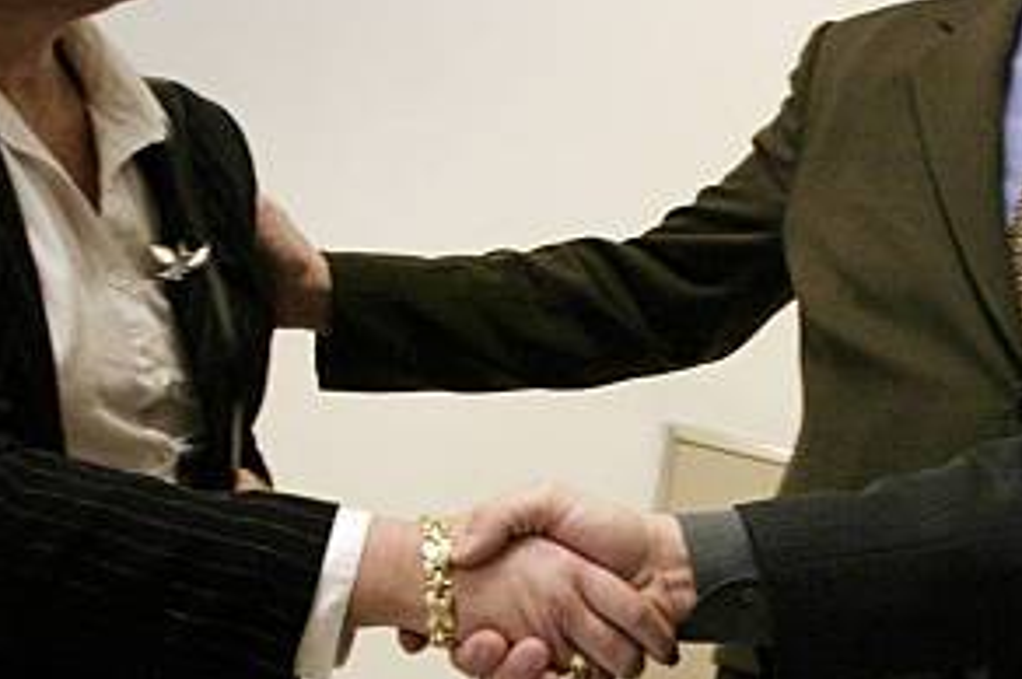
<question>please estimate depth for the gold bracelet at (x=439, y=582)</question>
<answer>Approx. 5.5ft</answer>
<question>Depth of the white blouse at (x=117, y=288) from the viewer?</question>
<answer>Approx. 5.3ft</answer>
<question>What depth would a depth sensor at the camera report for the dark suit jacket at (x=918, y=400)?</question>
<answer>Approx. 5.9ft</answer>
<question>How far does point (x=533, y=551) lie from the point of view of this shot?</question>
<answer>Approx. 5.6ft</answer>
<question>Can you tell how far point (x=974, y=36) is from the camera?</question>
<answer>Approx. 6.2ft</answer>
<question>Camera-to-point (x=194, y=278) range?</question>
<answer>Approx. 5.5ft</answer>
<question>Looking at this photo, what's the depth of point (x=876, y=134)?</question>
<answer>Approx. 6.2ft</answer>
